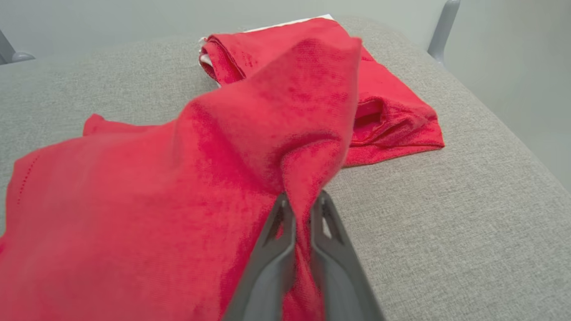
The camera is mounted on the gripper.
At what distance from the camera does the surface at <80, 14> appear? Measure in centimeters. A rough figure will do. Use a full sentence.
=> The camera is separated from the surface at <80, 14> by 58 centimeters.
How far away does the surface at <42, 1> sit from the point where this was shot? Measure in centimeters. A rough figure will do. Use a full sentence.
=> From where the picture was taken, the surface at <42, 1> is about 55 centimeters away.
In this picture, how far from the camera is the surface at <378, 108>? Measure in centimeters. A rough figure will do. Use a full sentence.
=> The surface at <378, 108> is at a depth of 24 centimeters.
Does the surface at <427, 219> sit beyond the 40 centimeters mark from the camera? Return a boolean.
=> false
